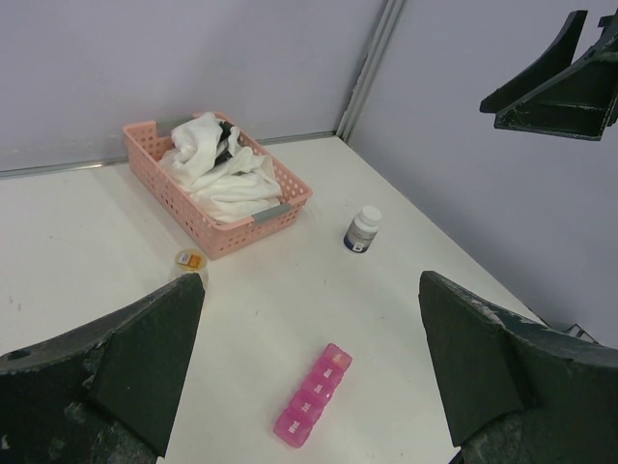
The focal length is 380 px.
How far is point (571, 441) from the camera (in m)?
0.064
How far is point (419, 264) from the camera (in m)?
0.742
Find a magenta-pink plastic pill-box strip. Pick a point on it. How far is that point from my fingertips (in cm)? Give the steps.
Where the fingertips would meet: pixel (308, 280), depth ~ 14.9 cm
Magenta-pink plastic pill-box strip: pixel (294, 424), depth ~ 43.4 cm
Forward = object depth - fingertip depth = 43.4 - 14.9 = 28.5 cm
Right of the fingertips ~ -2.1 cm
Down from the fingertips ~ 20.5 cm
Straight-line distance = sqrt(forward**2 + right**2 + down**2) = sqrt(28.5**2 + (-2.1)**2 + 20.5**2) = 35.2 cm
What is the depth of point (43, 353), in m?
0.075
